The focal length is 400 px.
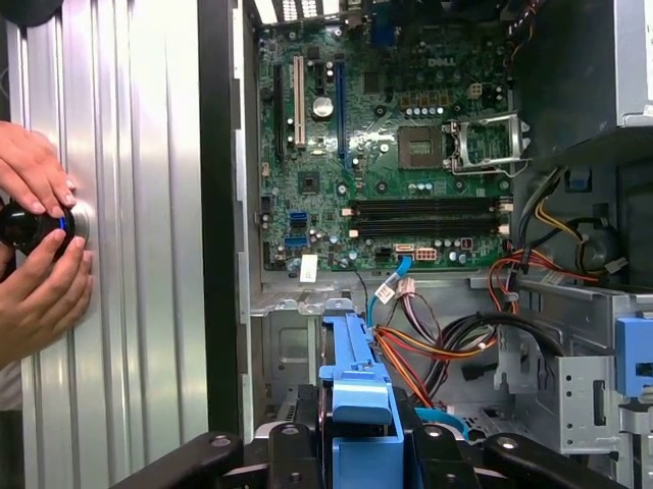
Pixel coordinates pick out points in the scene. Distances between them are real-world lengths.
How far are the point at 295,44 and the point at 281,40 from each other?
0.57 inches

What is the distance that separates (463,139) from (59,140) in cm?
41.8

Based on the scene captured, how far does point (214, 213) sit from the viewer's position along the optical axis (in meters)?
0.243

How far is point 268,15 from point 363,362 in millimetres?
353

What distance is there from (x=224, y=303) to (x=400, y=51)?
30.1cm

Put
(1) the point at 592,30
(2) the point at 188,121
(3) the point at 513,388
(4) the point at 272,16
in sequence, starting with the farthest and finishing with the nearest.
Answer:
(2) the point at 188,121 → (4) the point at 272,16 → (3) the point at 513,388 → (1) the point at 592,30

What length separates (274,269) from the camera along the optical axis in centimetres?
39.8

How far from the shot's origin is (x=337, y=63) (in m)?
0.390

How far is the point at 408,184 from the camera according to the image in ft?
1.288

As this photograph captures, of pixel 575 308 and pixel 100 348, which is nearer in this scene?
pixel 575 308

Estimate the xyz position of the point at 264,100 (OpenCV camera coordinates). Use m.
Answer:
(-0.061, -0.147, 0.395)

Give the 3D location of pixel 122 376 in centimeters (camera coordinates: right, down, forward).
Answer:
(-21.7, 13.5, 42.5)

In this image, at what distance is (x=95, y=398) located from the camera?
426 millimetres

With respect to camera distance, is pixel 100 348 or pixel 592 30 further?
pixel 100 348

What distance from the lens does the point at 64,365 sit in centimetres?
42.7

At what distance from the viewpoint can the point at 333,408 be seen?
12.0cm

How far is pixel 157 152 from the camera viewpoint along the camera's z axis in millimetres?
423

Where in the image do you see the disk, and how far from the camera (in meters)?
(357, 378), 0.138 meters
